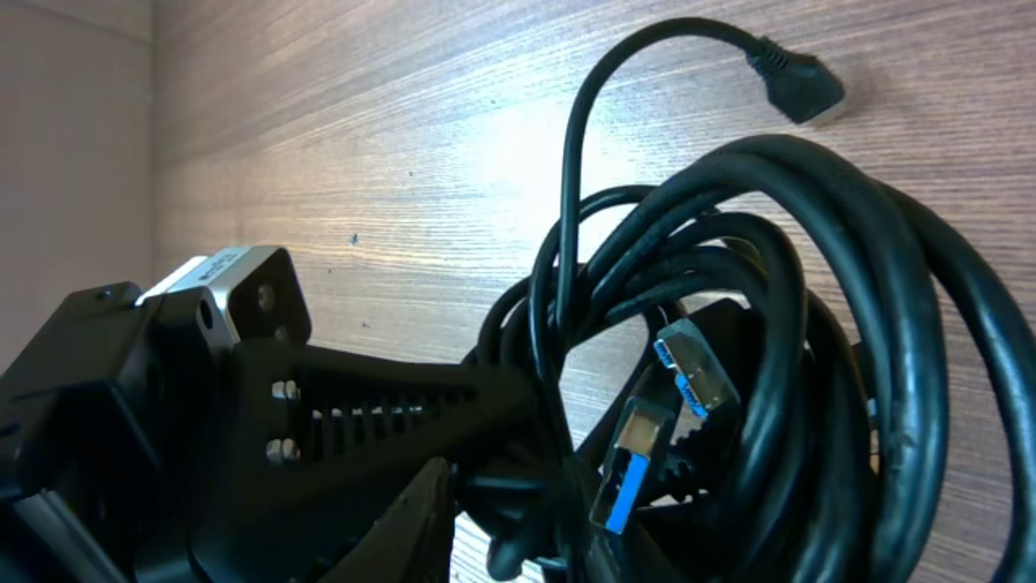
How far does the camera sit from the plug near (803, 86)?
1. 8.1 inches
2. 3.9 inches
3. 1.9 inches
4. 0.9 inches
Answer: 1
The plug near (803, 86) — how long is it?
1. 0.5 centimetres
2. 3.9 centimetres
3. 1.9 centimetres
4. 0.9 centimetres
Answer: 2
